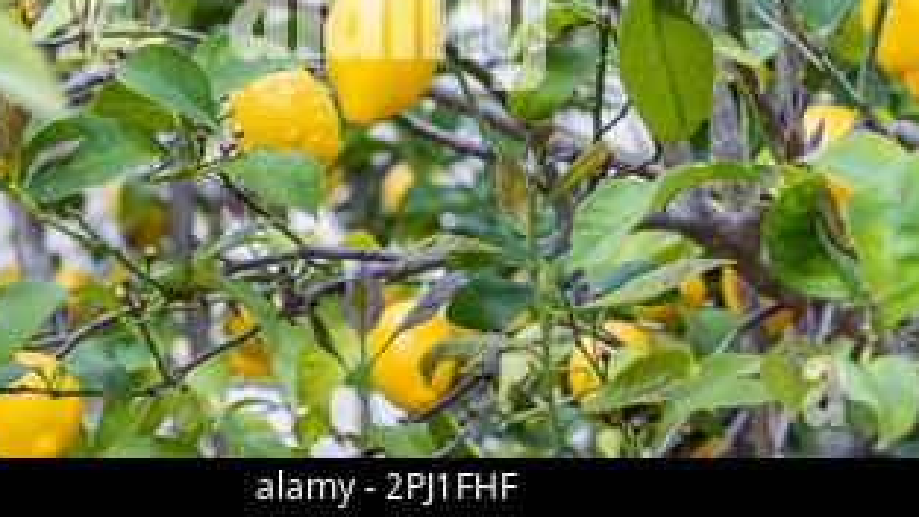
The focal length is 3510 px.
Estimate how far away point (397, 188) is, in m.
3.53
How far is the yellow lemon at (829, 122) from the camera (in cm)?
235.7
